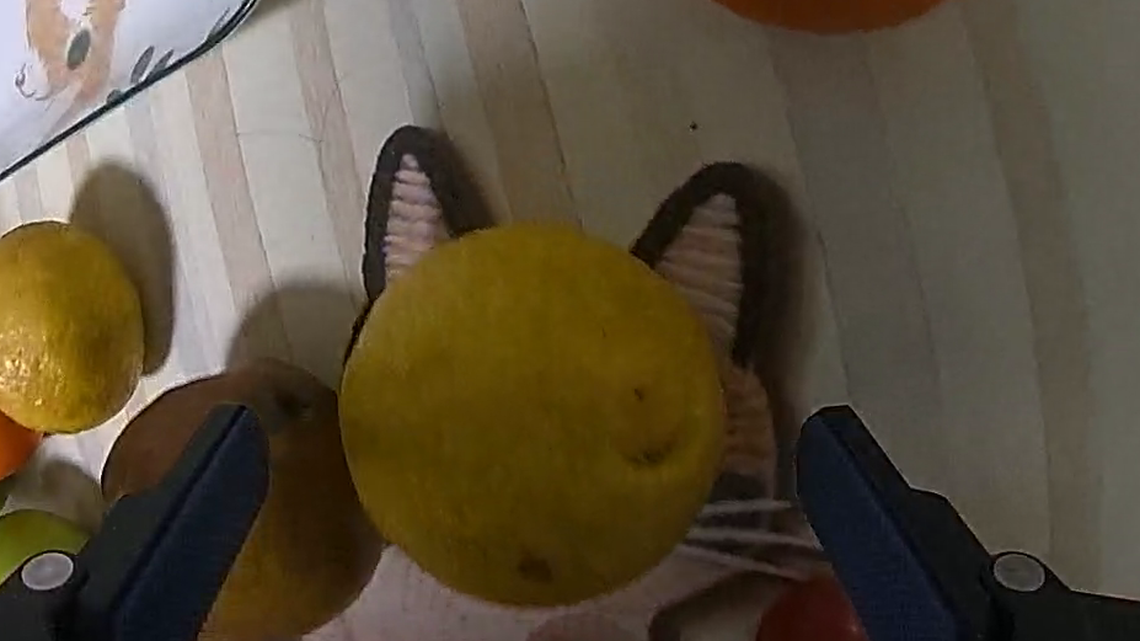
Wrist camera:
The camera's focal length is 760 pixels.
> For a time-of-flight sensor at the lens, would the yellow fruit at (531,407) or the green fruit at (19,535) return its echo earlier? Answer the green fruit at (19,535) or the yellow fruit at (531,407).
the yellow fruit
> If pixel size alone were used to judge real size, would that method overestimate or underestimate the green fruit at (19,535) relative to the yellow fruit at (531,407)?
underestimate
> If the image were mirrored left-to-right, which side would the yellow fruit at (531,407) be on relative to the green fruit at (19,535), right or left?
left
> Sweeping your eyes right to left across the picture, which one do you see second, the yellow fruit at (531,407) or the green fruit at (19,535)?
the green fruit
